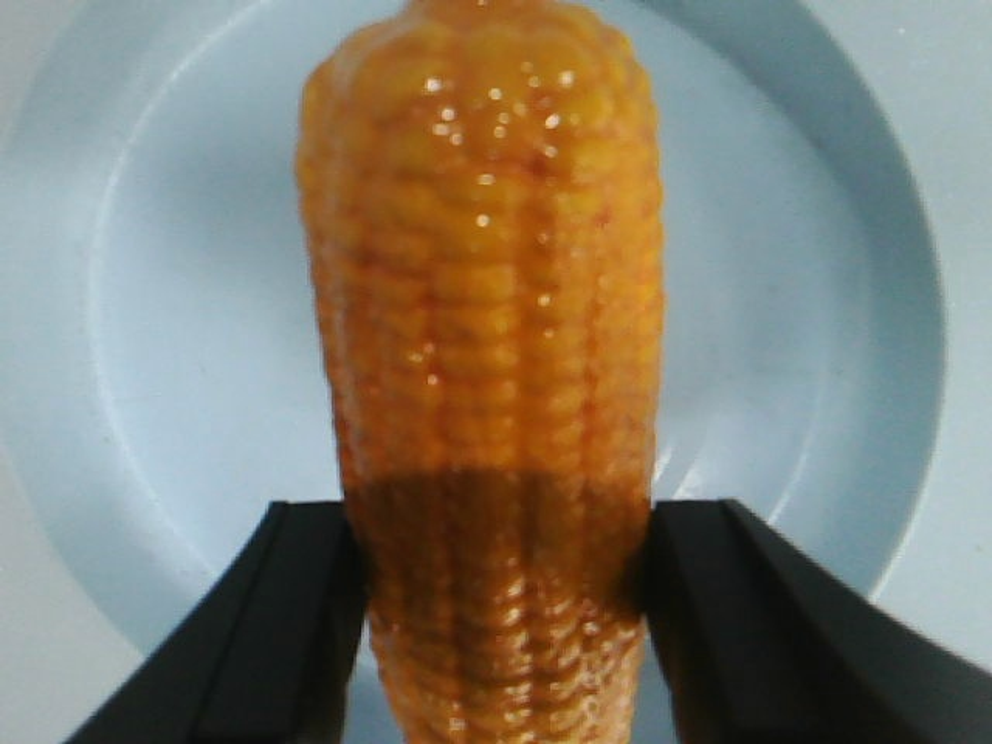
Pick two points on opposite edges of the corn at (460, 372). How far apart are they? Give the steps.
Physical span ≈ 4.4 cm
Endpoints: (327, 374), (661, 369)
Span in pixels = √((661 - 327)² + (374 - 369)²) = 334 px
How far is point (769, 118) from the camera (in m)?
0.137
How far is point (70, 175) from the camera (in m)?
0.160
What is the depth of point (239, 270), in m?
0.158
